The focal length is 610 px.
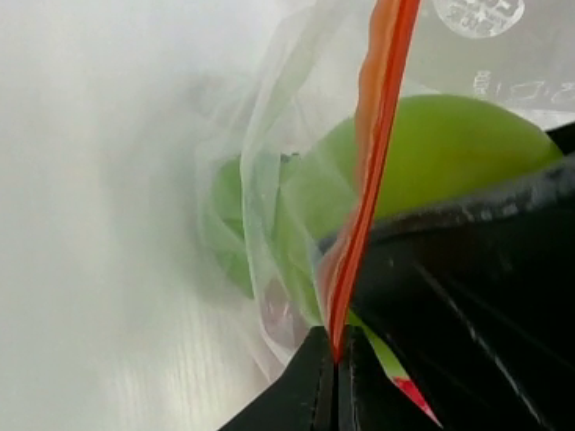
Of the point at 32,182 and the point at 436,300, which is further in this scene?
the point at 32,182

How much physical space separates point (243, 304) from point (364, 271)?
192mm

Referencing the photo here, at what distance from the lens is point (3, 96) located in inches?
10.99

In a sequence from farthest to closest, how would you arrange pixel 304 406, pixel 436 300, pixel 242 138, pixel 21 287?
pixel 242 138 → pixel 21 287 → pixel 436 300 → pixel 304 406

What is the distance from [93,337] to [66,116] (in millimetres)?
102

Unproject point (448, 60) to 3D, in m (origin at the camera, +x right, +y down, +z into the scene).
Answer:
(0.106, -0.101, 0.402)

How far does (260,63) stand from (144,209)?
11.3 centimetres

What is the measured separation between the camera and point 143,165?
1.002 ft

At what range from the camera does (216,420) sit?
296 millimetres

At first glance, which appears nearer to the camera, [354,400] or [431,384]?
[354,400]

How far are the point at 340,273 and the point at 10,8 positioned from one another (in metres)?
0.236

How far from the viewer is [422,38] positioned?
393mm

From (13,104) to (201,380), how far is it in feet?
0.495

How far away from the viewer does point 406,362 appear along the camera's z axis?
0.124m

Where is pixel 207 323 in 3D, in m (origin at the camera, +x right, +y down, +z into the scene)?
(-0.039, 0.054, 0.304)

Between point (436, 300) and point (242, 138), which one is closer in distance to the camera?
point (436, 300)

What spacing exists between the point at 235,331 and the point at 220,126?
10.8cm

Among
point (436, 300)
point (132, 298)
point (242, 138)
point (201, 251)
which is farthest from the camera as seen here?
point (242, 138)

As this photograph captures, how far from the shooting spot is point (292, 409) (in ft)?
0.301

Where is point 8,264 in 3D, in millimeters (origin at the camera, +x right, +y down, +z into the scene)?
(-117, 21, 264)

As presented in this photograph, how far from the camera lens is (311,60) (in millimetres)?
365

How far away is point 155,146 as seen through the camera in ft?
1.019

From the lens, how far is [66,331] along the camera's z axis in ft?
0.885
